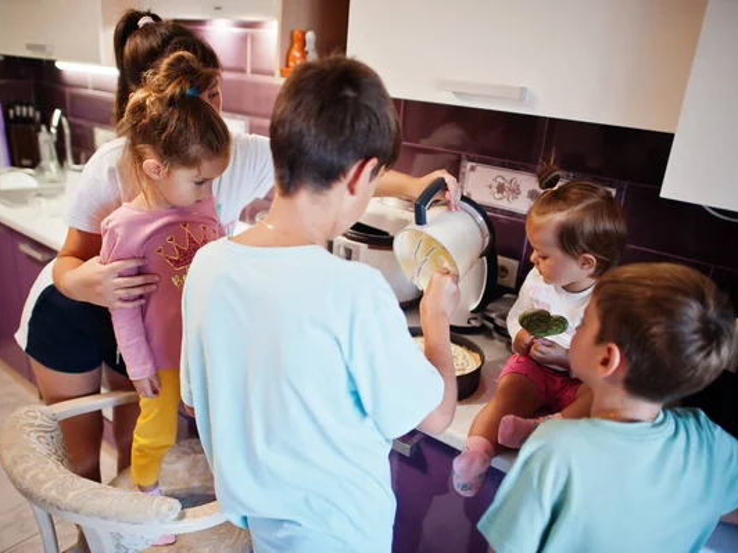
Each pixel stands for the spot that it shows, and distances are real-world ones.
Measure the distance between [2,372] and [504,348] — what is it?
2.44m

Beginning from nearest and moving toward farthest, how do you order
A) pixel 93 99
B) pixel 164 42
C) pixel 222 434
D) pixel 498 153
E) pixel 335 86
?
pixel 335 86 → pixel 222 434 → pixel 164 42 → pixel 498 153 → pixel 93 99

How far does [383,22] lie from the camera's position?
1306 mm

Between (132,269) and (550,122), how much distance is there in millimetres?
1042

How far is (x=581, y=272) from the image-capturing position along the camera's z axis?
113 centimetres

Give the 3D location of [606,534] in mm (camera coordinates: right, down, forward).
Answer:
(337, 365, 810)

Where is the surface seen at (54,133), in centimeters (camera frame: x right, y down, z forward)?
(-147, -67, 276)

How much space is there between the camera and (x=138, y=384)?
1209 mm

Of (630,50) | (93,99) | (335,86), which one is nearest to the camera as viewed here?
(335,86)

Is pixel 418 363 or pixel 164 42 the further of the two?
pixel 164 42

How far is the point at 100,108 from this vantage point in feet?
8.71

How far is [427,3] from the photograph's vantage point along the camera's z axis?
1223 millimetres

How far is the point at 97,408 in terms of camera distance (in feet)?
4.19

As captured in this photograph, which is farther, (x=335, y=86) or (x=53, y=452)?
(x=53, y=452)

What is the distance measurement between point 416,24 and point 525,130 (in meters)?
0.43

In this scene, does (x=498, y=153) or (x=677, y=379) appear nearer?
(x=677, y=379)

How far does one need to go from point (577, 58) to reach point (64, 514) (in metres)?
1.15

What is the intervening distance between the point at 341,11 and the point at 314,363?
1258 millimetres

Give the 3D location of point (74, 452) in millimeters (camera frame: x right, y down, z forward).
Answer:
(-741, 443, 1475)

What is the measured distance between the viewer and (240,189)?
56.8 inches

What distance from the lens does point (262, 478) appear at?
2.71 ft

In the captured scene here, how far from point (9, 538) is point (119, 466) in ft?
2.13

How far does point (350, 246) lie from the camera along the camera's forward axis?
4.87ft
